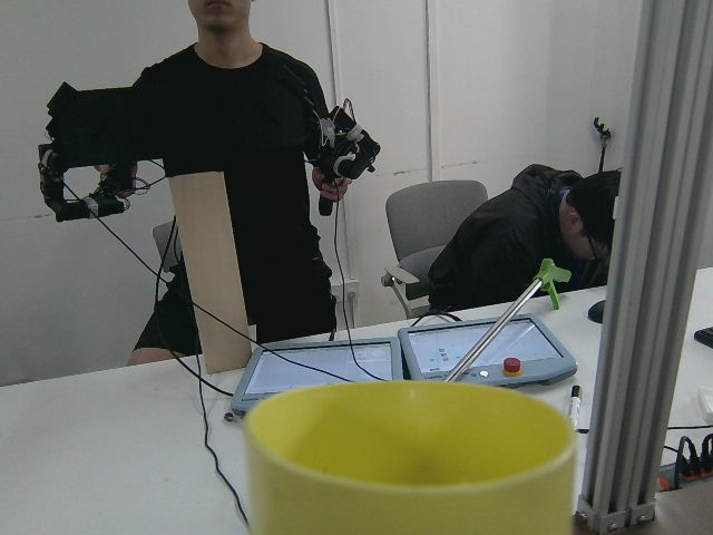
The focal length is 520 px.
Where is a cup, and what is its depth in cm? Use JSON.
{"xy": [409, 457], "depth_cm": 14.4}
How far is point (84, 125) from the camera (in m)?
0.853
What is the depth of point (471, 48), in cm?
234.3
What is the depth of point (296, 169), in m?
1.281
